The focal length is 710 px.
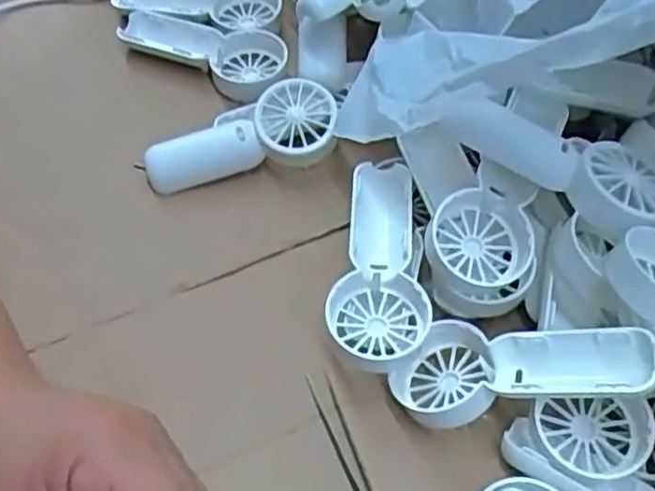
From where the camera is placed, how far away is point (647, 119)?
343 millimetres

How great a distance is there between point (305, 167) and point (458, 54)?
4.39 inches

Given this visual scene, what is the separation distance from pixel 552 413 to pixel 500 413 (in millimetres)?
24

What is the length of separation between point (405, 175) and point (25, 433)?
0.216 meters

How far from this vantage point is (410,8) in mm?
397

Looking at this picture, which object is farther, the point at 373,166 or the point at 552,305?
the point at 373,166

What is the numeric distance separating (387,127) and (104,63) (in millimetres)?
231

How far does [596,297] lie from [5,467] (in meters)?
0.244

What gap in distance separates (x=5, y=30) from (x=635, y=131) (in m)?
0.409

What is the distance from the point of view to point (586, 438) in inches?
12.20

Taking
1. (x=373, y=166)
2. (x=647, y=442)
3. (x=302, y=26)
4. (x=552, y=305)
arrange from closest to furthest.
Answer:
1. (x=647, y=442)
2. (x=552, y=305)
3. (x=373, y=166)
4. (x=302, y=26)

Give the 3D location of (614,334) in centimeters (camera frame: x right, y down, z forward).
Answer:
(11.7, 3.6, 29.2)

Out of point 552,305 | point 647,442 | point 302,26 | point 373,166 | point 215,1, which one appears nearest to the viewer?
point 647,442

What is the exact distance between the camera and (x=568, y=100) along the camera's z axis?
1.118 ft

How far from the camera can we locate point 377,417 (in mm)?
331

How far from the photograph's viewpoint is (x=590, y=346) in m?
0.300

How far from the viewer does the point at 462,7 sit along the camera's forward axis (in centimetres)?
36.6

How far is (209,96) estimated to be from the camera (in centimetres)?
44.2

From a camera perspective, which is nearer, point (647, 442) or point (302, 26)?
point (647, 442)

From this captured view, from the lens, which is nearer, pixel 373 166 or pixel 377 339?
pixel 377 339

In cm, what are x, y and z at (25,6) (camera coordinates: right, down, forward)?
(-21.1, -16.8, 49.0)

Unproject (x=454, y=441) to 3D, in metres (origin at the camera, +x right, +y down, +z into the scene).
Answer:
(0.058, 0.090, 0.324)

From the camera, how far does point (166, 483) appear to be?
0.783 ft
